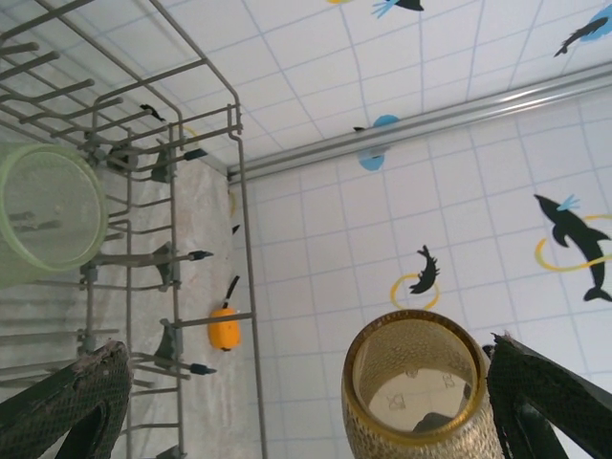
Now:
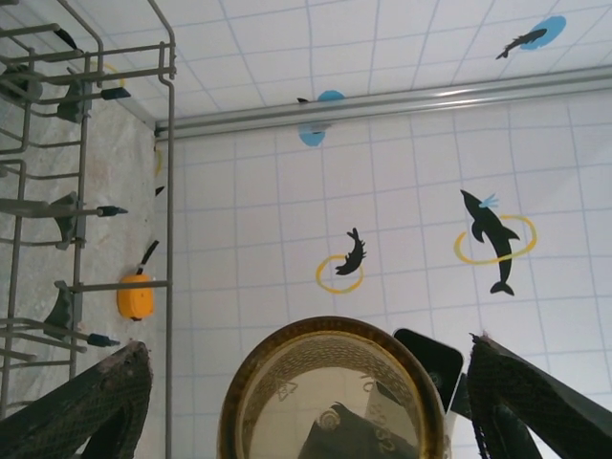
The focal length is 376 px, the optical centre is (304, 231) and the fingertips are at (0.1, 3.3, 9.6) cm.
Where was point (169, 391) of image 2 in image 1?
[262, 418]
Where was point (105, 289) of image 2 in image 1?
[199, 323]
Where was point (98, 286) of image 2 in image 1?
[193, 321]
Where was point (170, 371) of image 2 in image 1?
[261, 398]
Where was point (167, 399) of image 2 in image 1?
[261, 425]
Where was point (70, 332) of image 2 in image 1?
[175, 362]
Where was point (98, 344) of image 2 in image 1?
[199, 373]
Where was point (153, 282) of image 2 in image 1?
[238, 314]
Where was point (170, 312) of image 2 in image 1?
[256, 341]
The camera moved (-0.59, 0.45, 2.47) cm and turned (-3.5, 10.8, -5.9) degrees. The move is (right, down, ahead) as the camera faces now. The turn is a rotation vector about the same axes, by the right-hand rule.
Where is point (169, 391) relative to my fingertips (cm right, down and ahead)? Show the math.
Same point in image 1: (262, 418)
Lens distortion: small
Corrected for the turn = (262, 418) rotated by (3.5, -10.8, 5.9) degrees = (172, 389)
Shift in x = 172 - 169 = 3 px, too small to triangulate
Depth ~ 28.4 cm
Right of the camera ~ -10.3 cm
Down from the camera ~ 12.2 cm
Offset = (right, down, depth) - fingertips = (-10.3, 12.2, 28.4) - (0.1, 3.3, 9.6) = (-10.4, 8.9, 18.8) cm
Is that point where the fingertips would close? no
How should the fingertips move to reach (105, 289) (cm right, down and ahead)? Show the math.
Same point in image 1: (199, 323)
Lens distortion: small
Corrected for the turn = (199, 323) rotated by (3.5, -10.8, 5.9) degrees = (111, 289)
Shift in x = 111 - 105 = 6 px, too small to triangulate
Depth ~ 29.7 cm
Right of the camera ~ -15.9 cm
Down from the camera ~ 4.6 cm
Offset = (right, down, depth) - fingertips = (-15.9, 4.6, 29.7) - (0.1, 3.3, 9.6) = (-16.0, 1.3, 20.1) cm
Is that point where the fingertips would close? no
